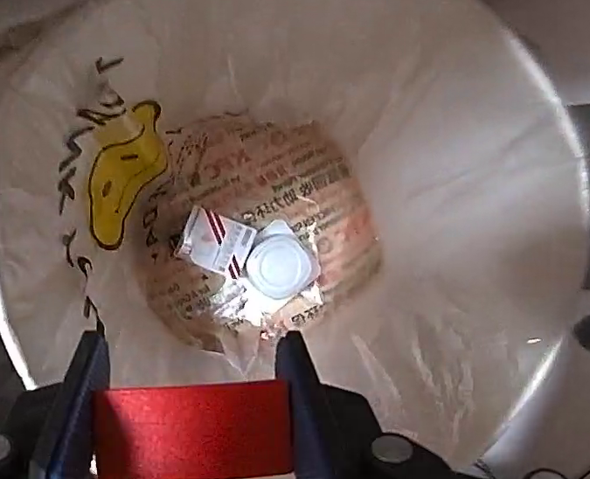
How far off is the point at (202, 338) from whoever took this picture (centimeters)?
I'd say 41.5 cm.
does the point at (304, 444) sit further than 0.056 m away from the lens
yes
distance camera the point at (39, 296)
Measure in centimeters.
About 21.1 cm.
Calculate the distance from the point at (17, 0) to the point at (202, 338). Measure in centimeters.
It's about 34.2 cm.
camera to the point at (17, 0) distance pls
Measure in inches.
The depth is 4.0 in.
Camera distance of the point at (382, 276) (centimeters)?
Maybe 42.4 cm.
